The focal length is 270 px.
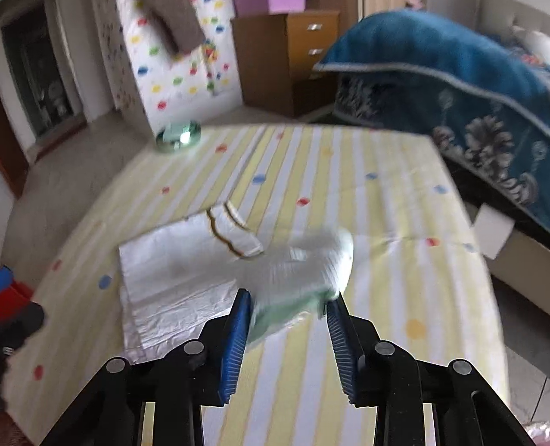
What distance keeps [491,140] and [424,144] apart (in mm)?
137

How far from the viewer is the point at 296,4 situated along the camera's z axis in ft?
3.355

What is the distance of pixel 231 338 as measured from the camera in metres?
0.085

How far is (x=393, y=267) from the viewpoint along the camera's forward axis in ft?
0.600

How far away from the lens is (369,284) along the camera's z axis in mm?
176

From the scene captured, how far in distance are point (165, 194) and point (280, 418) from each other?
24.6 centimetres

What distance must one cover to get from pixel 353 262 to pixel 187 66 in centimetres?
140.1

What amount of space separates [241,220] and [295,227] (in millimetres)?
48

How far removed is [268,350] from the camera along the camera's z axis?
0.494ft

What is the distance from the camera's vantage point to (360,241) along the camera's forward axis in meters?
0.204

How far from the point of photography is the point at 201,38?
0.990m

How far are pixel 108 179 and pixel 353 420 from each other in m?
1.443

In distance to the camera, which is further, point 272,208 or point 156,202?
point 156,202

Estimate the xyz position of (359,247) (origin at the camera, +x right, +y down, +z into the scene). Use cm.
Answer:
(6.6, 1.9, 20.0)

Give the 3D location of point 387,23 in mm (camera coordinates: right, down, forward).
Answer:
(174, -326, 310)

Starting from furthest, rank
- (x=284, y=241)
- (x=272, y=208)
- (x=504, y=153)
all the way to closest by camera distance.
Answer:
(x=504, y=153) → (x=272, y=208) → (x=284, y=241)

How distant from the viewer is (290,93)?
4.016ft

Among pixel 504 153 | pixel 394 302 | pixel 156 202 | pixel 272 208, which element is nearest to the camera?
pixel 394 302

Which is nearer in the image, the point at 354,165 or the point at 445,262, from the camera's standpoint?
the point at 445,262

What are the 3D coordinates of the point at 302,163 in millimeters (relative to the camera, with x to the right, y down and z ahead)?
(31, -66, 290)

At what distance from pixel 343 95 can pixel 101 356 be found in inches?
22.90

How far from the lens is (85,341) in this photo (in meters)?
0.158

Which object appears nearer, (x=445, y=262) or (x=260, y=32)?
(x=445, y=262)
